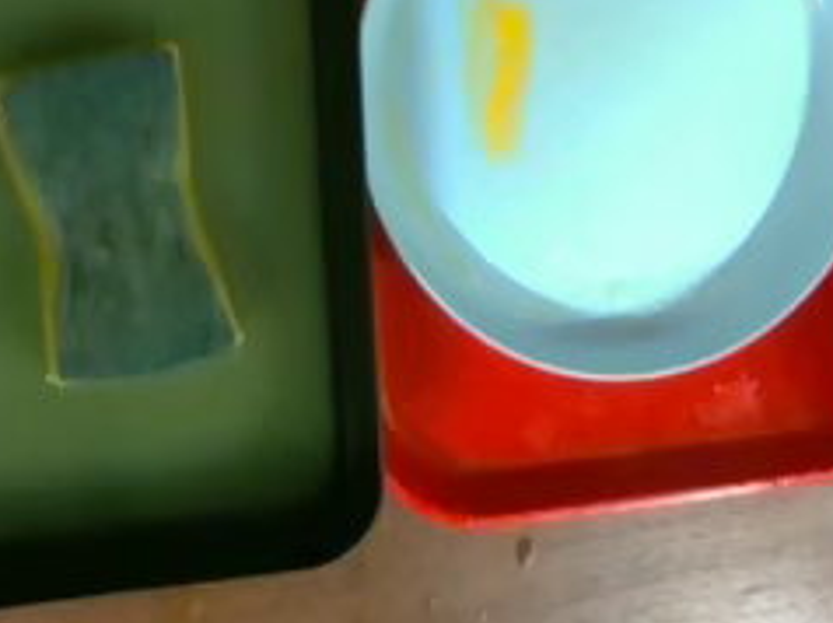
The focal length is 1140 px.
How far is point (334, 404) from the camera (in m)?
0.369
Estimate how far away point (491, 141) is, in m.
0.379
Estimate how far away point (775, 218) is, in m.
0.402
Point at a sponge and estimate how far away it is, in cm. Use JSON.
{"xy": [89, 113], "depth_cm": 32.6}
